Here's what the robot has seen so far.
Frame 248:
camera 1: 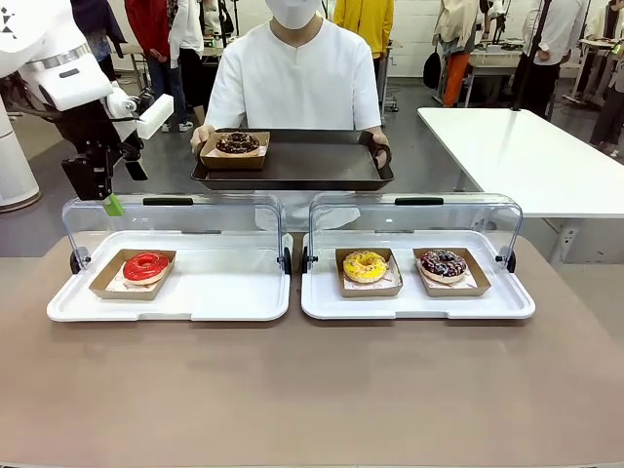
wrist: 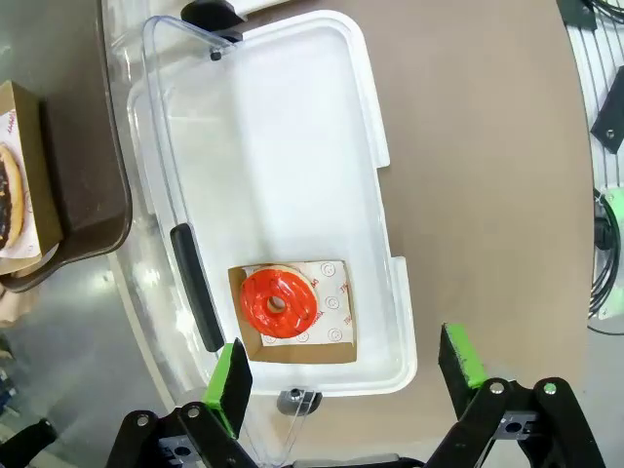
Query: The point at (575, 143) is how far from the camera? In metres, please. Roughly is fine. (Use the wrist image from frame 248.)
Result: The point at (575, 143) appears at a camera distance of 0.32 metres.
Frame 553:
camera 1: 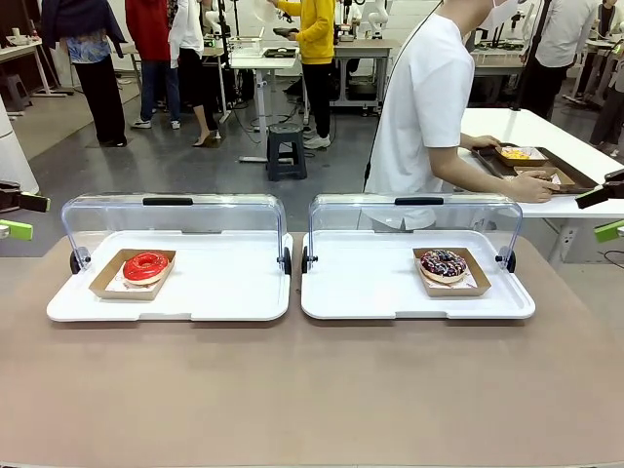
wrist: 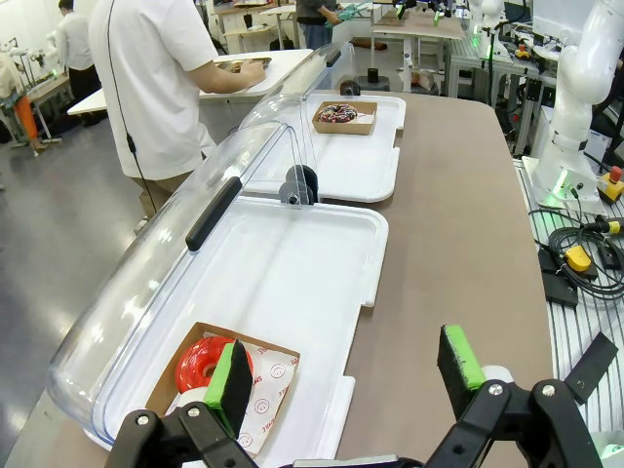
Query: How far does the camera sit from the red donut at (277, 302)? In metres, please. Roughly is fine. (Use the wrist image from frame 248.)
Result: The distance between the lens and the red donut at (277, 302) is 0.42 metres.
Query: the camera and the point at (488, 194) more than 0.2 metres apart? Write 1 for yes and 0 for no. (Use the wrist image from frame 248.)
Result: 1
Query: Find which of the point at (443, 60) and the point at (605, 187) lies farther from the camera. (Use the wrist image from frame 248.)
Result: Looking at the point at (443, 60) and the point at (605, 187), the one further back is the point at (605, 187).
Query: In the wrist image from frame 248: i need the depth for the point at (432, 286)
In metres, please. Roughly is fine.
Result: The z-distance from the camera to the point at (432, 286) is 0.40 metres.
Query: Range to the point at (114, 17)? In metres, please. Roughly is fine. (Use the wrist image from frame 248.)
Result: Relative to the camera, the point at (114, 17) sits at a depth of 0.38 metres.
